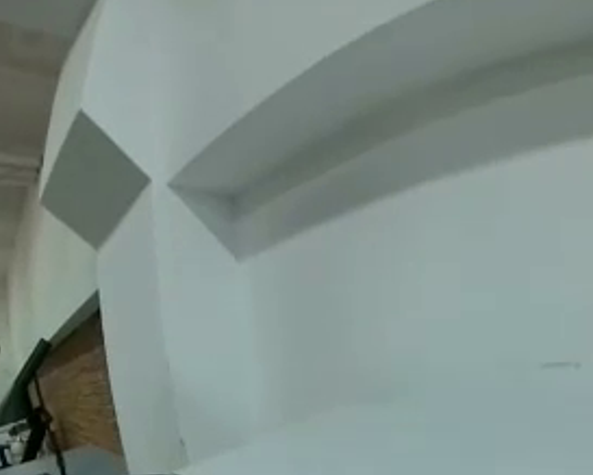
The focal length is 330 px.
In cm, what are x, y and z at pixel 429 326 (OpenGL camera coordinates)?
(19.1, -12.1, -43.6)

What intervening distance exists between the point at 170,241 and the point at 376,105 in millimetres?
443

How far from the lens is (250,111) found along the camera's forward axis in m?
0.539

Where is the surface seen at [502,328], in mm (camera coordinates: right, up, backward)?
(270, -106, -366)

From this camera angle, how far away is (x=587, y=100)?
0.352 metres

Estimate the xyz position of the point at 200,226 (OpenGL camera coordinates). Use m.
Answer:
(-0.199, 0.027, -0.711)

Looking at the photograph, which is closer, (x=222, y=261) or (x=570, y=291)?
(x=570, y=291)

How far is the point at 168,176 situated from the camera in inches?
26.87

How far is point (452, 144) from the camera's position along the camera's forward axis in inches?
18.46

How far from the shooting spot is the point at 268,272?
674mm

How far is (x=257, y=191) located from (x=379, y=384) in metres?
0.470

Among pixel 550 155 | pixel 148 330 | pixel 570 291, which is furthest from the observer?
pixel 148 330

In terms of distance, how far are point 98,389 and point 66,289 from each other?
1.702ft

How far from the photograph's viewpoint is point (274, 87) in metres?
0.507

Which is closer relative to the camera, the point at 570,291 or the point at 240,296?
the point at 570,291

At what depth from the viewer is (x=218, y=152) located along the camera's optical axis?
0.626m

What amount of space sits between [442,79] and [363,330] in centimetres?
41.9

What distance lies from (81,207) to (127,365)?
409mm

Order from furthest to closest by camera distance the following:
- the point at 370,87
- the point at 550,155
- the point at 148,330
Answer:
the point at 148,330 > the point at 370,87 > the point at 550,155

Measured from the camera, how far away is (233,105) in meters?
0.571

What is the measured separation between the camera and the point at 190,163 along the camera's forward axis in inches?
25.25

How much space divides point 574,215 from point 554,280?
0.290 ft

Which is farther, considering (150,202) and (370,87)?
(150,202)
